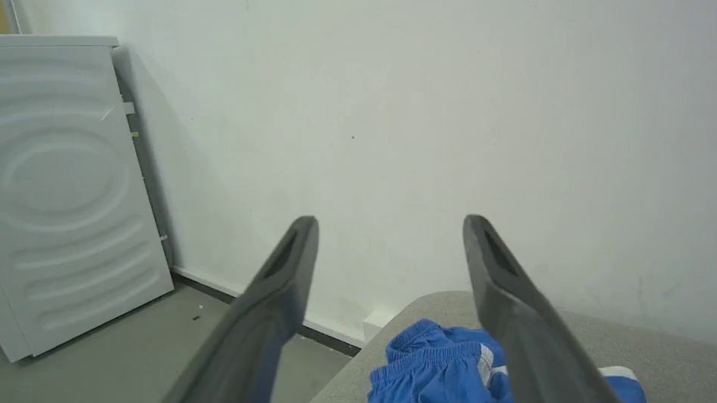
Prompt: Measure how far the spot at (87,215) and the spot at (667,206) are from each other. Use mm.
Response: 1420 millimetres

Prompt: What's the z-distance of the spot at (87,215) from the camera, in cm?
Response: 118 centimetres

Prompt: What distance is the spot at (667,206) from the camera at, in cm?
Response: 44 centimetres

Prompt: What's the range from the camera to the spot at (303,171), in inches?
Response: 34 inches

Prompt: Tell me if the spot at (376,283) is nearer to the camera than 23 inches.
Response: nope

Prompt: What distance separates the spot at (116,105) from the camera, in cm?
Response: 116 centimetres

